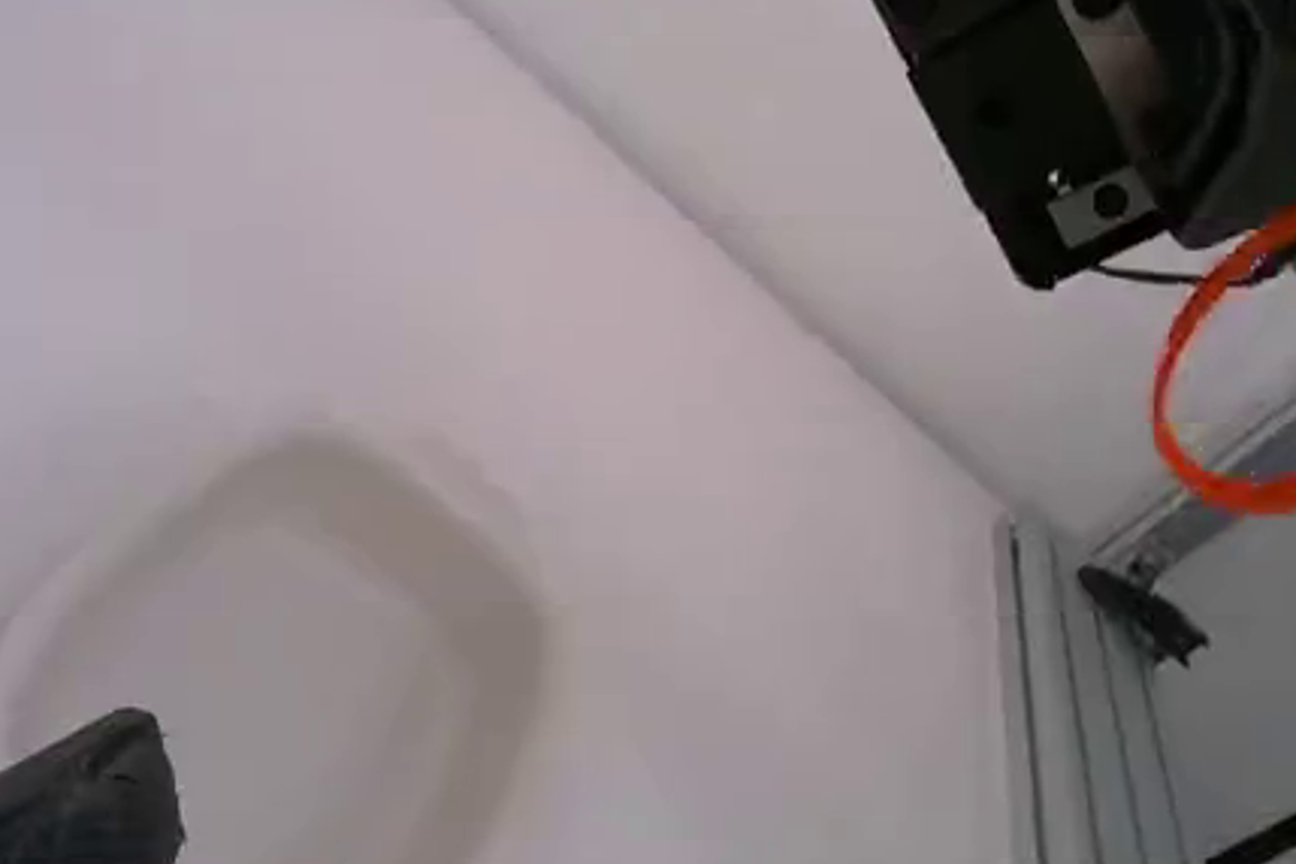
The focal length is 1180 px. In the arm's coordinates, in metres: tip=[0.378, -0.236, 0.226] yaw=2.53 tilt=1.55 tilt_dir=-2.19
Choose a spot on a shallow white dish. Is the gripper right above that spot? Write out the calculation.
Shallow white dish: at (333, 644)
Going straight down, the gripper lands: below the image
Error right in the image ≈ 0.014 m
Error up in the image ≈ 0.241 m
Image right, in the arm's axes = (cos(yaw), sin(yaw)) = (cos(2.53), sin(2.53)) = (-0.819, 0.574)
Image up, in the arm's axes = (-sin(yaw), cos(yaw)) = (-0.574, -0.819)
Move = error right × image right + error up × image up = 0.014 × (-0.819, 0.574) + 0.241 × (-0.574, -0.819) = (-0.150, -0.189) m
New position = tip + move = (0.378, -0.236) + (-0.150, -0.189) = (0.228, -0.425) m
Distance to move = √((-0.150)² + (-0.189)²) = 0.241 m
Lined up (within 0.02 m)? 0.241 ≥ 0.02, so no
